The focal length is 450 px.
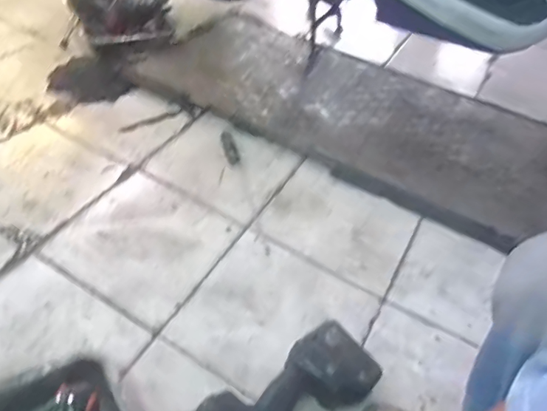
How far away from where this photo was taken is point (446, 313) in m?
0.876

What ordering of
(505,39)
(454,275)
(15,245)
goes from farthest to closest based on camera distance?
(505,39) → (454,275) → (15,245)

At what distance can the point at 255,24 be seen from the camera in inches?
65.10

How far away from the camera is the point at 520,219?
107.1cm

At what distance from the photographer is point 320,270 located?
2.965 feet

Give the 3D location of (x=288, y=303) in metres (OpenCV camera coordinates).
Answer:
(0.026, 0.180, 0.830)

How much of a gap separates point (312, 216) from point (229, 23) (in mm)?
941

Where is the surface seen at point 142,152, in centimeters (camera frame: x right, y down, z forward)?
(-31.4, -12.6, 106.3)

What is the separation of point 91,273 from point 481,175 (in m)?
0.954

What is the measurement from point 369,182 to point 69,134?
0.733m

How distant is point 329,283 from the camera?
2.901ft

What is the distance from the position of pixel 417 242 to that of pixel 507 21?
65.5 centimetres

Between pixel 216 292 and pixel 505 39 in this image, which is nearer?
pixel 216 292

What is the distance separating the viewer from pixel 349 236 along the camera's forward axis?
97.8 cm

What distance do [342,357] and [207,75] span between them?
92.1 centimetres

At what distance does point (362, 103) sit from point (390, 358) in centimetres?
82.4

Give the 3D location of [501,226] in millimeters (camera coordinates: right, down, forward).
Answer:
(501, 48, 1051)

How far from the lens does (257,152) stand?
3.598 feet

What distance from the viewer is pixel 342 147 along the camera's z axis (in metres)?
1.149

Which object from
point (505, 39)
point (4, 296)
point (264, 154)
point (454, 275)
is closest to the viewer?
point (4, 296)

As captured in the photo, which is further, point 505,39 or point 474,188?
point 505,39

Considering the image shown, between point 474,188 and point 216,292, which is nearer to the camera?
point 216,292

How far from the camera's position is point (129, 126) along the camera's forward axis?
1.120 m
